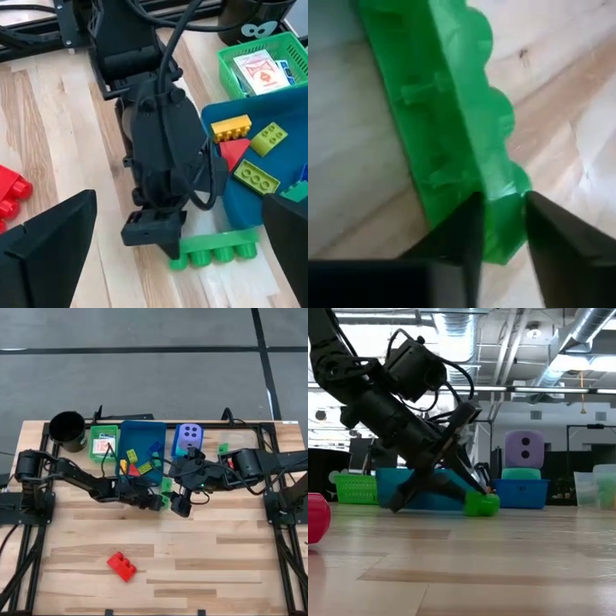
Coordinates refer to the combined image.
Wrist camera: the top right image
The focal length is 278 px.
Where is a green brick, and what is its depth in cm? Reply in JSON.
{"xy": [500, 217], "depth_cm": 9.5}
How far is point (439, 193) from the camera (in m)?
0.10
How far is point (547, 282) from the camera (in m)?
0.08
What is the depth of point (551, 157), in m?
0.18
